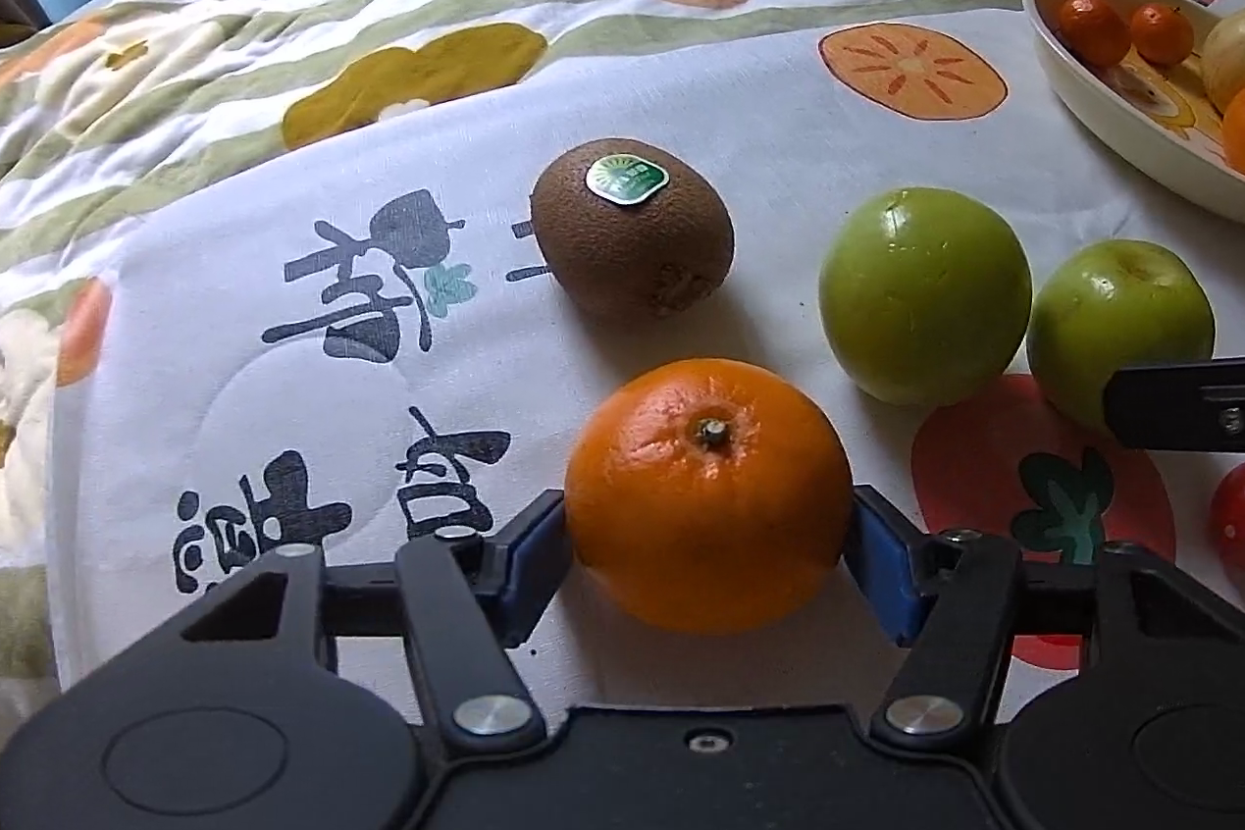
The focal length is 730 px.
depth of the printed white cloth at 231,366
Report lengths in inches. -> 7.3 in
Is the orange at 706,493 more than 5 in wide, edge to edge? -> no
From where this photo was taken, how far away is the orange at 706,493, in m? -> 0.119 m
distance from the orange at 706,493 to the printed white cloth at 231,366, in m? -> 0.157 m
